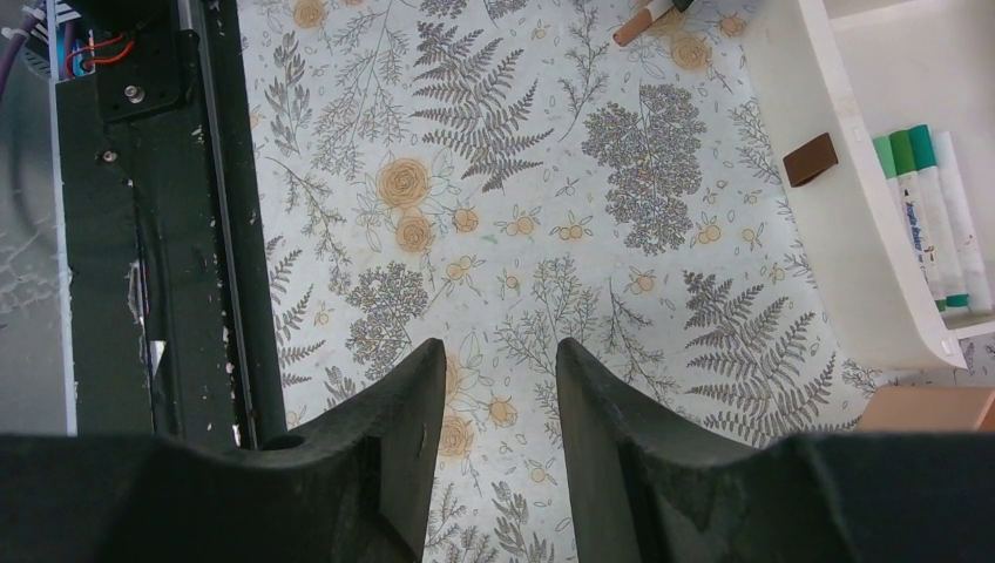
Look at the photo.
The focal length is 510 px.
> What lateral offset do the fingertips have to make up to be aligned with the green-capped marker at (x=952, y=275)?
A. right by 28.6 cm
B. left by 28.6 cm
A
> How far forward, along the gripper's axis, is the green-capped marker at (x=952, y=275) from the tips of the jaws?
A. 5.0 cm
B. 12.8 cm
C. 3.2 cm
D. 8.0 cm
B
